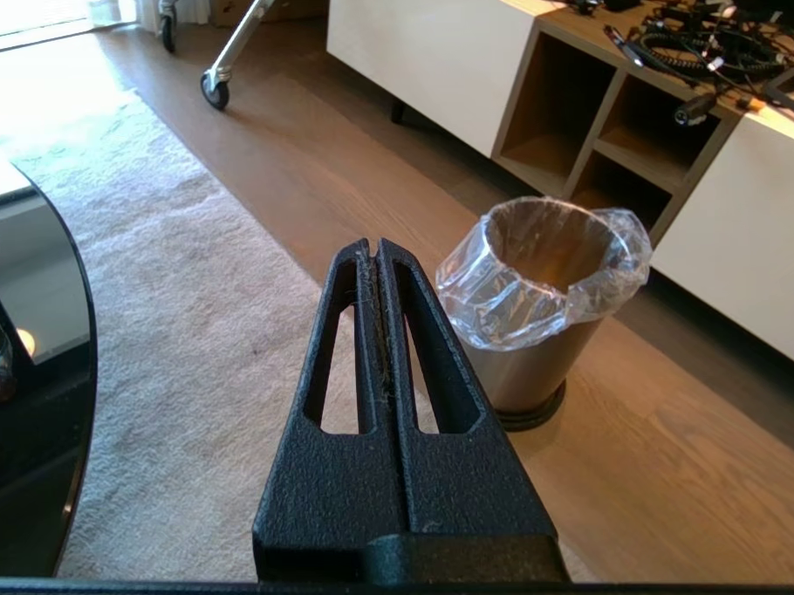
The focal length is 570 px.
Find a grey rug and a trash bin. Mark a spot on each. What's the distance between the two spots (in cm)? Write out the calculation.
Grey rug: pixel (205, 292), depth ~ 106.7 cm
Trash bin: pixel (546, 266), depth ~ 87.0 cm
Difference across the image ~ 56.1 cm
Depth difference = 106.7 - 87.0 = 19.7 cm
Total distance = sqrt(difference across the image**2 + depth difference**2) = sqrt(56.1**2 + 19.7**2) = 59.5 cm
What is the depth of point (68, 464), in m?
0.385
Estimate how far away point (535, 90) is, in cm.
112.6
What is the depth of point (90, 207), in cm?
121.3
